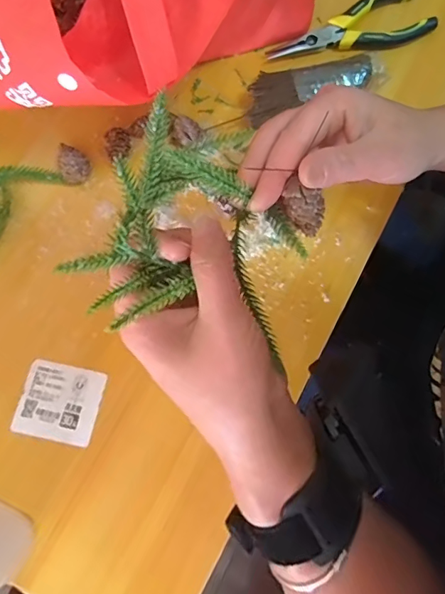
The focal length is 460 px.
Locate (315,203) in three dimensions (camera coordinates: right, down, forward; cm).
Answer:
(4.7, -4.7, 22.3)

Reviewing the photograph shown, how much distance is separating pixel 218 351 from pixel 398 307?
0.252 meters

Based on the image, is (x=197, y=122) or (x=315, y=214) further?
(x=197, y=122)

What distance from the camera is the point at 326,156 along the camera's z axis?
0.212 meters

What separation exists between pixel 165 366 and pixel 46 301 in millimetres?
207

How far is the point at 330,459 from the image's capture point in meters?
0.273

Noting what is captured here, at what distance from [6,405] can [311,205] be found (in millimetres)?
296

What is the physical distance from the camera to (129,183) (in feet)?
0.714

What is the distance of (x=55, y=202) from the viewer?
1.323 feet

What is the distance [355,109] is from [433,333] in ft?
0.839

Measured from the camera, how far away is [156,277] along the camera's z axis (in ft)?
0.787

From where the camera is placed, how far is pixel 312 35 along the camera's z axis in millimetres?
366

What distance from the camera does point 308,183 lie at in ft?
0.696

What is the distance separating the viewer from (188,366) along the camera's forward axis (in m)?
0.229

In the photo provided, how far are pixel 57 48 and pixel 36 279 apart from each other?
0.208 meters

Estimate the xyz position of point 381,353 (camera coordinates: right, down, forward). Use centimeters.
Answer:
(14.0, 4.4, 41.9)

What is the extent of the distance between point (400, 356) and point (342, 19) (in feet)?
1.002

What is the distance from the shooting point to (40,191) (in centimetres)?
40.2

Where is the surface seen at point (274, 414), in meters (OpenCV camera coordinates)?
(0.026, 0.049, 0.243)
